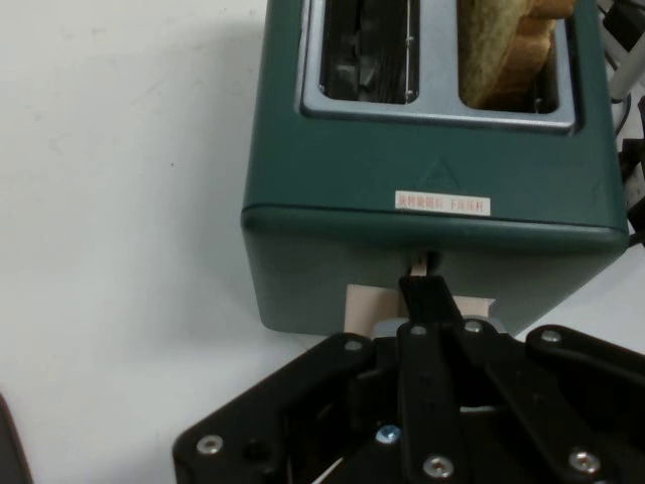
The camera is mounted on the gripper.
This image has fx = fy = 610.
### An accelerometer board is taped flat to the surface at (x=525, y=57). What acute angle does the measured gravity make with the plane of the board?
10°

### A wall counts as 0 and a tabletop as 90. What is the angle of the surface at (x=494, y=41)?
9°

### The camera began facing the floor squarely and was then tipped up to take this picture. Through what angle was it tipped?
23°

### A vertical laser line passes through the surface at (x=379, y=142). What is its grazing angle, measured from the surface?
88°

